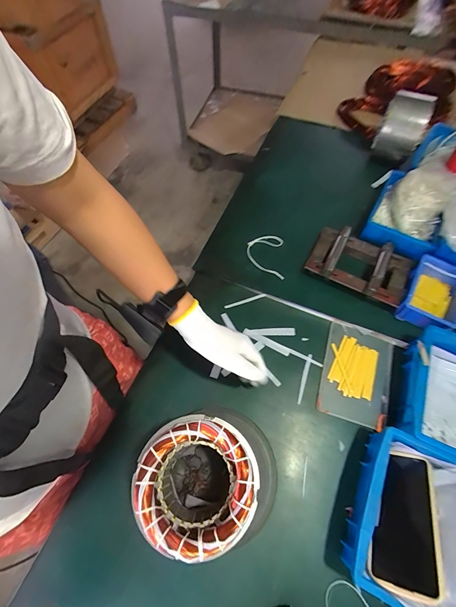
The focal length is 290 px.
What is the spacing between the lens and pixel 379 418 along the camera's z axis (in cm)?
51.4

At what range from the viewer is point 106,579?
0.431 m

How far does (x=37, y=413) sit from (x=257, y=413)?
1.169 ft

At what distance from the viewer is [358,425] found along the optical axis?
51.1 cm

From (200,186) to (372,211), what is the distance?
1589 mm

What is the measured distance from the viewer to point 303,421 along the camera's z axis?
518 mm

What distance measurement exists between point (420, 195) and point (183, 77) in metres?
1.939

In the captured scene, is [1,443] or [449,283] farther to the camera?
[449,283]

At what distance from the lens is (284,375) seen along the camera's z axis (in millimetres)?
557

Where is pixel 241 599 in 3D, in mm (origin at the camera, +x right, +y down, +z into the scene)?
(19, 417, 413)

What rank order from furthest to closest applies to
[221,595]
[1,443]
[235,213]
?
1. [235,213]
2. [221,595]
3. [1,443]

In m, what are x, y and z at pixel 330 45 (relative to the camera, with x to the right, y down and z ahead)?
(0.409, -1.031, 1.171)

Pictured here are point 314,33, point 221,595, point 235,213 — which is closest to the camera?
point 221,595

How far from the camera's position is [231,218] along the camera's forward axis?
2.433 ft

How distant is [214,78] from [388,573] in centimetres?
260.5

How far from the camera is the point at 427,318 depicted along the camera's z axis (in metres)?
0.549

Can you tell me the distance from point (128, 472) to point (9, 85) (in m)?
0.541

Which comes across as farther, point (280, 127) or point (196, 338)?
point (280, 127)

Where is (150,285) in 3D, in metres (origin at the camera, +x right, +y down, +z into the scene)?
(-0.100, -0.023, 0.380)

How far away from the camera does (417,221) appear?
650mm

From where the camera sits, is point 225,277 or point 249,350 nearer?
point 249,350

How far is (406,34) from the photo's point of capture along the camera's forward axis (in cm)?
116.2

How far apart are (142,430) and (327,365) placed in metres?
0.366
